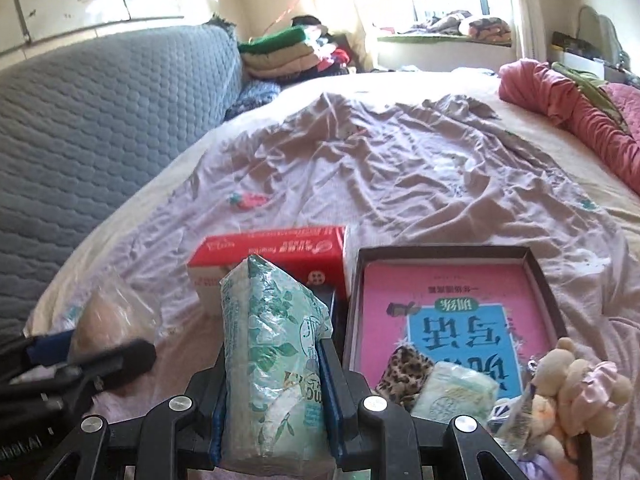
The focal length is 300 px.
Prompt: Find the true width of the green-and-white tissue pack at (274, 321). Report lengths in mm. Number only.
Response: 29

